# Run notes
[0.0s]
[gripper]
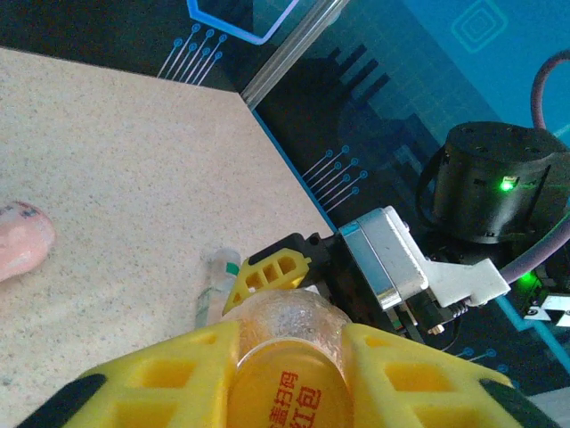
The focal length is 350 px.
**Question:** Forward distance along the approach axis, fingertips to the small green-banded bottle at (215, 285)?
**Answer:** 28.4 cm.

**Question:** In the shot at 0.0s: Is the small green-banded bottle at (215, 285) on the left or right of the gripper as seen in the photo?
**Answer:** Left.

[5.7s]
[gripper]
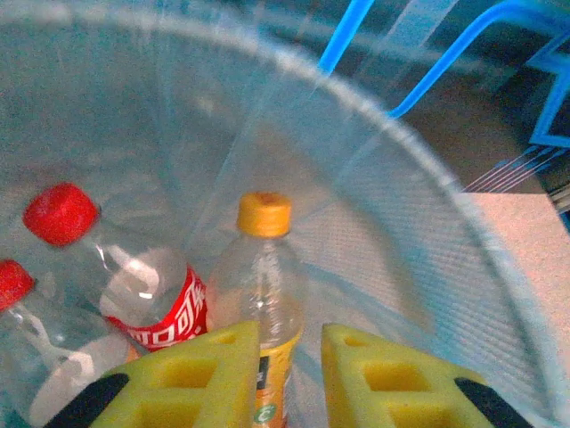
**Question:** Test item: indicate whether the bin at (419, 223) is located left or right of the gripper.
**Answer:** Right.

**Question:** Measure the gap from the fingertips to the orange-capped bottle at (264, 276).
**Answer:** 9.8 cm.

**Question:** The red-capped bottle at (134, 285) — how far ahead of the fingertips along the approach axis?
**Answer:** 9.5 cm.

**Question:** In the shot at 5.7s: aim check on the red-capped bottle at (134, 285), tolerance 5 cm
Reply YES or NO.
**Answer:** NO.

